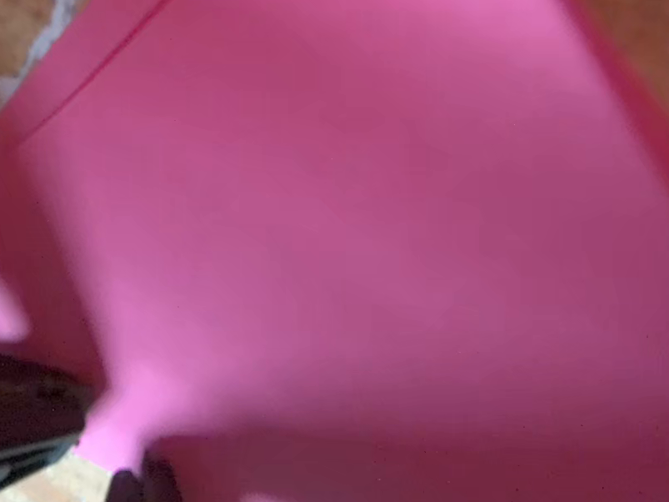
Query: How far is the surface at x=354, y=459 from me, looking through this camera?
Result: 8.7 cm
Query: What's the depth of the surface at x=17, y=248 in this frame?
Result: 8.2 cm
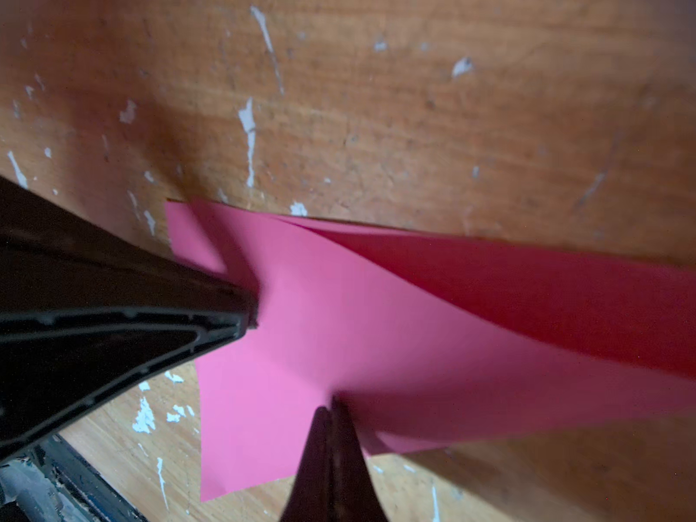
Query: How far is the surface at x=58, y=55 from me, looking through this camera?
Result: 10.1 cm
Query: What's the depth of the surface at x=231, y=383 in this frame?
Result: 11.7 cm
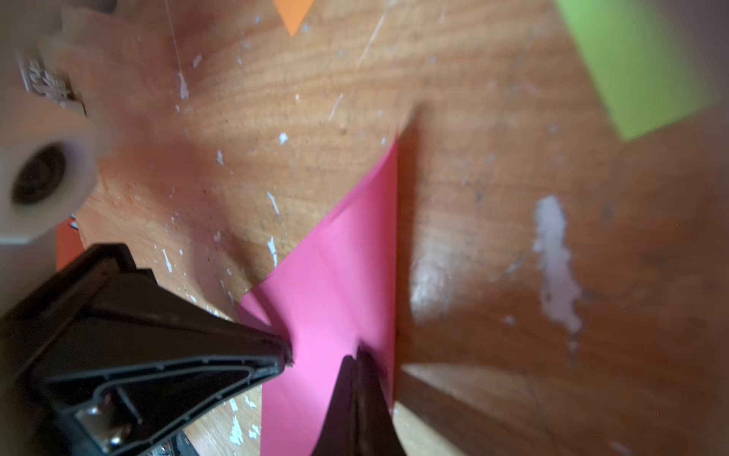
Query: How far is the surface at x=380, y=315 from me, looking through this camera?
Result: 8.6 cm
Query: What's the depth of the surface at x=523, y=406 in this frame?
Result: 6.7 cm
